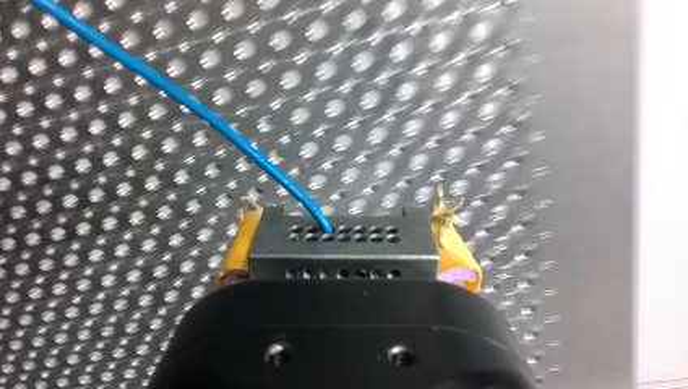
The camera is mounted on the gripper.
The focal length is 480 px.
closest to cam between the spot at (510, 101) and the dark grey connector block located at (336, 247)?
the dark grey connector block located at (336, 247)
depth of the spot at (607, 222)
279 millimetres
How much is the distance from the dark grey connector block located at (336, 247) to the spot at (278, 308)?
34 millimetres
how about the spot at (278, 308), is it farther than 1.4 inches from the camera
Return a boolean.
true
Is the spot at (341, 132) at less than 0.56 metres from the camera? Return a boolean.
true
